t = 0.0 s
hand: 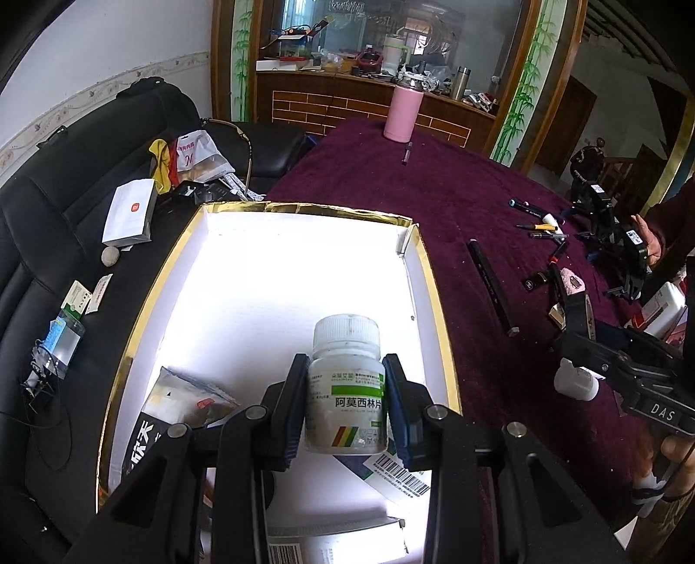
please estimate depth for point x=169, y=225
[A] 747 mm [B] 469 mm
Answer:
[A]
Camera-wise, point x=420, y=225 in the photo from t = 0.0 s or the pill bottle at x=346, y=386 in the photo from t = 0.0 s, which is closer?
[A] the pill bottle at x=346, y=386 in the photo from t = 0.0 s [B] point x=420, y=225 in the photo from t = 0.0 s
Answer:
[A]
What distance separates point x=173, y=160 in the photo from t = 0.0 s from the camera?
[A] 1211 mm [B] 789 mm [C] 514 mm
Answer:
[B]
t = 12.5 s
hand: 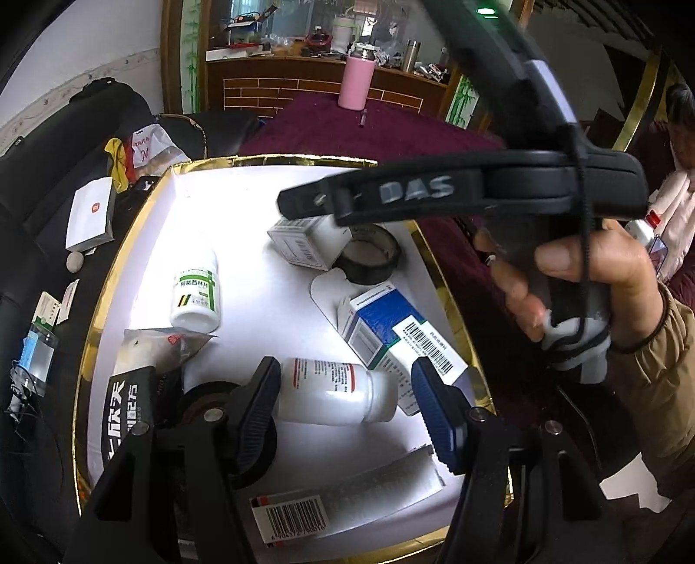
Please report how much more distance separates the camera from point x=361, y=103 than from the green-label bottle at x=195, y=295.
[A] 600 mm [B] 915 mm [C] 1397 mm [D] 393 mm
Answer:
[D]
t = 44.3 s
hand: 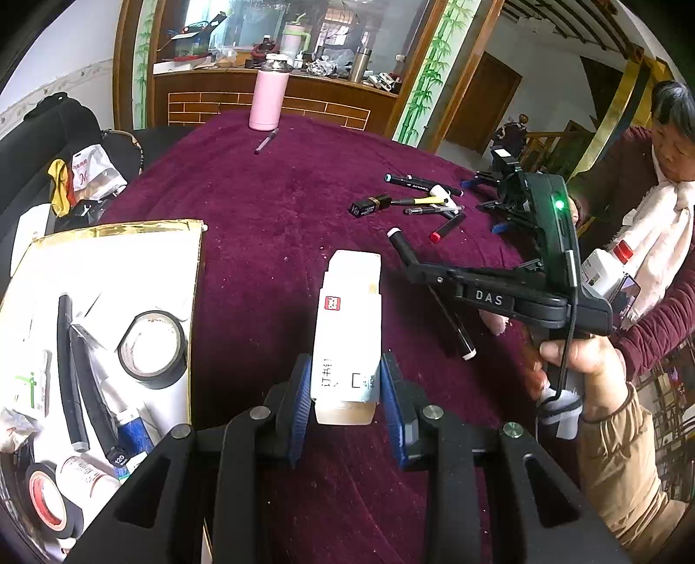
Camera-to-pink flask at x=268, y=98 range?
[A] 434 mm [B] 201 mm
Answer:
[A]
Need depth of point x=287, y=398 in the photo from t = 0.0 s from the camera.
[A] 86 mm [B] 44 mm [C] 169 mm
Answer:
[A]
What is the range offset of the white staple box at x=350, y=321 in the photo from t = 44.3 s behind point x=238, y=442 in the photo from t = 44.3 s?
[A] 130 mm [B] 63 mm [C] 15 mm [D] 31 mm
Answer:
[B]
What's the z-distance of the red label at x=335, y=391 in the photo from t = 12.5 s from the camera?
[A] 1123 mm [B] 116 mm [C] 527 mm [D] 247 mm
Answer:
[B]
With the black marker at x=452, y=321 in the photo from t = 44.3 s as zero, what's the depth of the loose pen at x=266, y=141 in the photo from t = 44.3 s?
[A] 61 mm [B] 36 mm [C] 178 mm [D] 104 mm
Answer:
[C]
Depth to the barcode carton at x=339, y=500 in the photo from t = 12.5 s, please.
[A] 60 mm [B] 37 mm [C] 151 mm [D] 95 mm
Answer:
[D]
